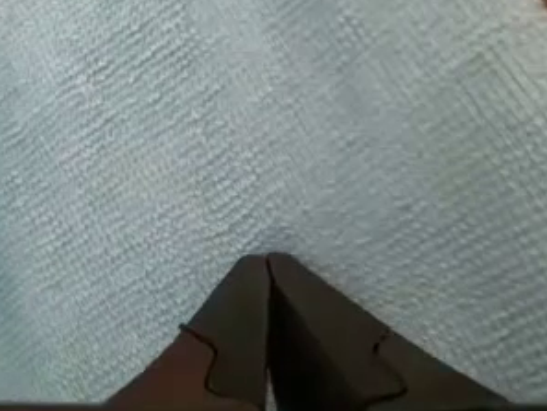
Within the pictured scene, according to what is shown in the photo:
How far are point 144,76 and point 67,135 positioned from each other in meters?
0.02

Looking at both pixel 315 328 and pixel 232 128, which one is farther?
pixel 232 128

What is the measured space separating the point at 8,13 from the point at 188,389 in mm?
97

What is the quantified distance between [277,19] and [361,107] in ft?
0.07

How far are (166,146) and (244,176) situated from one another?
16 millimetres

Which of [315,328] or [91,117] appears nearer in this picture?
[315,328]

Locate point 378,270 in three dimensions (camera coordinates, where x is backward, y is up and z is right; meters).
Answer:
(-0.107, -0.011, 0.018)

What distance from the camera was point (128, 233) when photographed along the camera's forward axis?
11.5 cm

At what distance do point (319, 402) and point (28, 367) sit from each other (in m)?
0.07

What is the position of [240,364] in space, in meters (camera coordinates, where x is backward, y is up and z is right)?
(-0.065, -0.017, -0.004)

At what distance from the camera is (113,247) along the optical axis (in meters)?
0.12

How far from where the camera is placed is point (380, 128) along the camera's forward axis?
105 mm

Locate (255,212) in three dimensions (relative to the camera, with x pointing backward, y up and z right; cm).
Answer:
(-11.0, -0.1, -0.4)

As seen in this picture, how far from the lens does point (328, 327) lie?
77 mm

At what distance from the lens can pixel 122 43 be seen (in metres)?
0.11

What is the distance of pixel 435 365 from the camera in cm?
6.8

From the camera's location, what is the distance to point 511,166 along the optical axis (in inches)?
3.96

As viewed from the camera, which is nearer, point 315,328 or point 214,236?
point 315,328

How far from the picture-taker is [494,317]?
10.2cm

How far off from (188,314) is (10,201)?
0.05m

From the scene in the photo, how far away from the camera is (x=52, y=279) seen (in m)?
0.12
